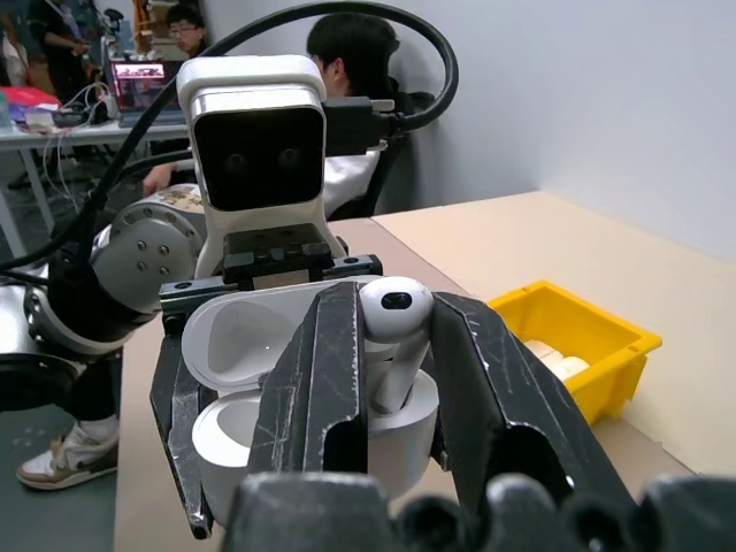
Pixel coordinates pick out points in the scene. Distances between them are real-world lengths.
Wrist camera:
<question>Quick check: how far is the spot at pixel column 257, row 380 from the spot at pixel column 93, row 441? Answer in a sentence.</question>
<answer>They're about 1301 mm apart.</answer>
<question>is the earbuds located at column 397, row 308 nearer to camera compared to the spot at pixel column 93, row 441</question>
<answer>yep</answer>
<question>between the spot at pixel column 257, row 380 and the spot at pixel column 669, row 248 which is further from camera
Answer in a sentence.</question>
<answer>The farther one is the spot at pixel column 669, row 248.</answer>
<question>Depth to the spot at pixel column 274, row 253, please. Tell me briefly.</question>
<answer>155 mm from the camera.</answer>
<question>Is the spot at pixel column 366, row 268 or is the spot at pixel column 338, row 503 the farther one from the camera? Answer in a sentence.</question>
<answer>That would be the spot at pixel column 366, row 268.</answer>
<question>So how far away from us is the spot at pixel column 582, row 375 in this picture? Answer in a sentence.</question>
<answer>It's roughly 317 mm from the lens.</answer>
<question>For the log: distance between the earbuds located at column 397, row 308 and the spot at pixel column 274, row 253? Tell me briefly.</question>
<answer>Somewhere around 75 mm.</answer>
